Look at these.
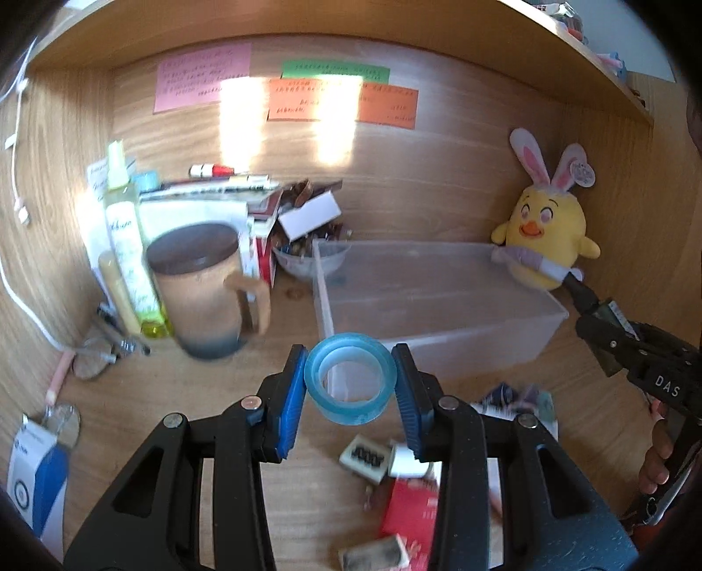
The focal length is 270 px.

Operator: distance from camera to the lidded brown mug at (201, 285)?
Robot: 18.9cm
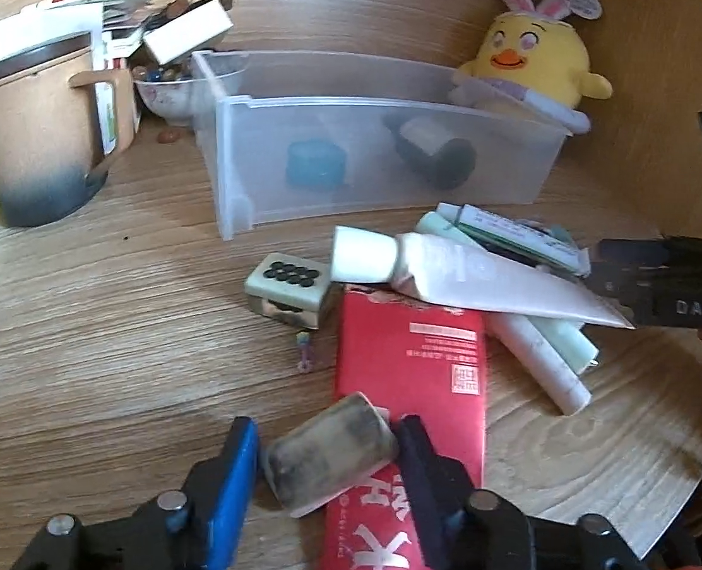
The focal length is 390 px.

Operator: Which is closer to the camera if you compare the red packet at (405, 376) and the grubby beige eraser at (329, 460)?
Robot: the grubby beige eraser
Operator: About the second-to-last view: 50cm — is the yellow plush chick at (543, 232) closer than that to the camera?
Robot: yes
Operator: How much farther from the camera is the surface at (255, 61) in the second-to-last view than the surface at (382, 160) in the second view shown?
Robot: 3.6cm
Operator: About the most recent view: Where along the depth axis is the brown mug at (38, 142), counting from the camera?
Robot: 15.5cm
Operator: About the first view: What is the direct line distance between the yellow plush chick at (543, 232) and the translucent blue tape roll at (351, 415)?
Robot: 39.7cm
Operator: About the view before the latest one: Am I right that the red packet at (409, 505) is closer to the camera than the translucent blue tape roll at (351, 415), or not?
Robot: no
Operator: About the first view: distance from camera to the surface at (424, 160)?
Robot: 37.2cm
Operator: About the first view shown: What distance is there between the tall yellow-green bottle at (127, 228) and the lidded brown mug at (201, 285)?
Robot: 10.3cm
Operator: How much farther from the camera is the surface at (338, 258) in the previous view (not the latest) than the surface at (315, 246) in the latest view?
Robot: 10.8cm
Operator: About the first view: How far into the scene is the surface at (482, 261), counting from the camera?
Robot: 35.3cm
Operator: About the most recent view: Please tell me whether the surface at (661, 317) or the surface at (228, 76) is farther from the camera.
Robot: the surface at (228, 76)
